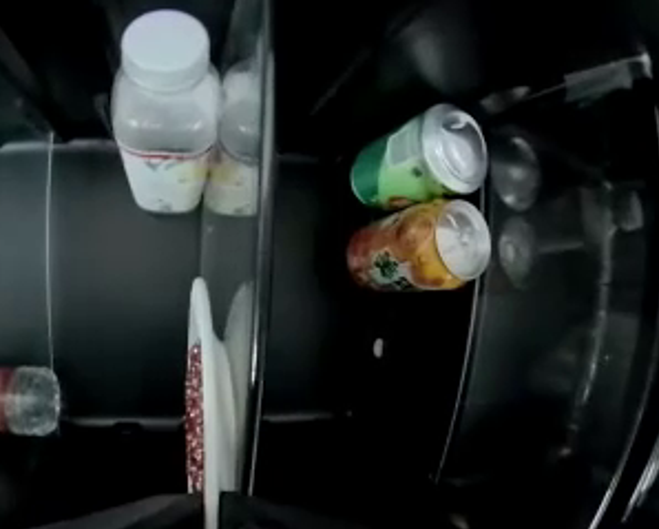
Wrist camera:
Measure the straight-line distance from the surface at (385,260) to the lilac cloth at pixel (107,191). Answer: no lilac cloth in view
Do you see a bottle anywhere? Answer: yes
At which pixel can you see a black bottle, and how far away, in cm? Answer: not in frame
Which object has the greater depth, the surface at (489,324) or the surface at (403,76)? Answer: the surface at (489,324)
